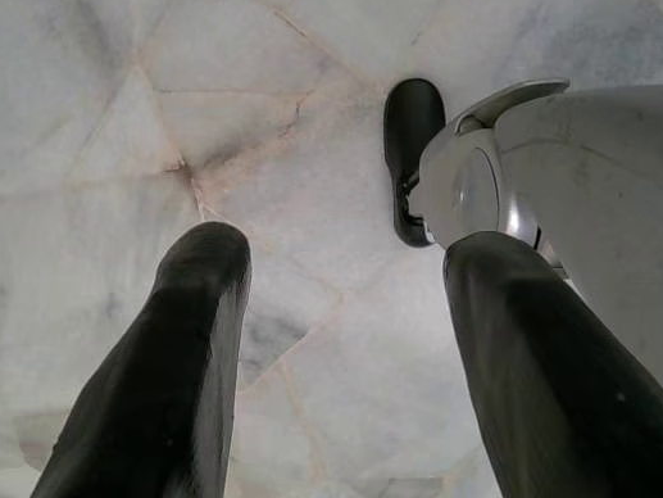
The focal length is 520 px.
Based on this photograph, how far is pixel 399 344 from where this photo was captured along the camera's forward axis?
27.03 inches

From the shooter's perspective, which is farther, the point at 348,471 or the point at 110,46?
the point at 348,471

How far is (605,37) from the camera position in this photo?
568 mm

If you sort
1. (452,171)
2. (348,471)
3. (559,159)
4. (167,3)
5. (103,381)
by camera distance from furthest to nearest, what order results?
(348,471) > (167,3) > (452,171) > (559,159) > (103,381)

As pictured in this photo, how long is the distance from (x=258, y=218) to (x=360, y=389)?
26.8 cm

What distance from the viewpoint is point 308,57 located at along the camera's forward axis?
0.581m

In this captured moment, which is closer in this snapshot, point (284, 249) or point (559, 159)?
point (559, 159)

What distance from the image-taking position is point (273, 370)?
0.707m

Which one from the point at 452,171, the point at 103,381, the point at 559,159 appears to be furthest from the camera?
the point at 452,171

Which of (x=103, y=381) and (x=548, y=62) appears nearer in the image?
(x=103, y=381)

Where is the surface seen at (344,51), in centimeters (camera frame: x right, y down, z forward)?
(1.4, -22.1, 57.9)

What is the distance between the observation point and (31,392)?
750 mm

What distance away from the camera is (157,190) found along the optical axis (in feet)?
2.089

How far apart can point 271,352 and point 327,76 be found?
358mm

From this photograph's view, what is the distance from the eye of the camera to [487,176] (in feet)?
0.815

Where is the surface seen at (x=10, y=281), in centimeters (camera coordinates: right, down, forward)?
(-43.4, 4.4, 69.1)

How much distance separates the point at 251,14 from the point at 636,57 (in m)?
0.424

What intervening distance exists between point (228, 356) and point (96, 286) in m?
0.675

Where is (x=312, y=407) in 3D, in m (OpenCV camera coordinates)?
(-0.027, 0.215, 0.723)

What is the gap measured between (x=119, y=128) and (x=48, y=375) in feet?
1.242

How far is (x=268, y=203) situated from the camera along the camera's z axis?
634 mm

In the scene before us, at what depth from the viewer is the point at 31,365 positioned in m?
0.733

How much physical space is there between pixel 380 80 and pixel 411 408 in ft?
1.405
